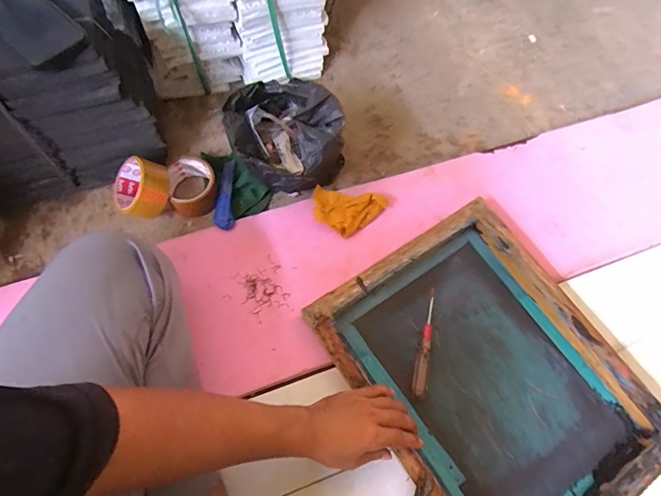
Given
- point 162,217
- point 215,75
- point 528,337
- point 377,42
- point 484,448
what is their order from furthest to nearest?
1. point 377,42
2. point 215,75
3. point 162,217
4. point 528,337
5. point 484,448

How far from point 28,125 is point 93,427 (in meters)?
0.464

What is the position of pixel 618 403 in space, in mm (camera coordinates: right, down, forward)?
(424, 228, 579)

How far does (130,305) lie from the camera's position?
46.3cm

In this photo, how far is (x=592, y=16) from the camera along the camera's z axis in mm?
884

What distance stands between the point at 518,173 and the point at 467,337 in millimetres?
329

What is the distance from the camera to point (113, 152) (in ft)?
2.132

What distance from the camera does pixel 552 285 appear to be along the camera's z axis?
62.0 centimetres

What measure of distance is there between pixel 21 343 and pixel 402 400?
45.6 cm

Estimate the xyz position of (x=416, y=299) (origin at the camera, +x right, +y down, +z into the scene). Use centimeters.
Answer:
(13.5, 8.0, 62.6)

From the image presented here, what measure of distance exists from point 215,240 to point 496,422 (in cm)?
50.1

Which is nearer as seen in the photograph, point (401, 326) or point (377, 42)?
point (401, 326)

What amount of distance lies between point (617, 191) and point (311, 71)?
61.3cm

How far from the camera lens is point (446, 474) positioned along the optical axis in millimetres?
537

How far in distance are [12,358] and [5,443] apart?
194mm

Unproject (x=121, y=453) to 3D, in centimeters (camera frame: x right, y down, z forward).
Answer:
(-17.3, 17.0, 34.0)

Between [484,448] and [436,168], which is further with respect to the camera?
[436,168]

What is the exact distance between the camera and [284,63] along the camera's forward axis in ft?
2.497

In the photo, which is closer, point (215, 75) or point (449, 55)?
point (215, 75)

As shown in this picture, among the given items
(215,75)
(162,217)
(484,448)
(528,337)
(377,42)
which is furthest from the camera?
(377,42)

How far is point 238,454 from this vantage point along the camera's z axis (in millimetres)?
419

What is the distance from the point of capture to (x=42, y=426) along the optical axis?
28.5cm

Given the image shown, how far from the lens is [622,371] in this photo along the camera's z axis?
0.570 meters
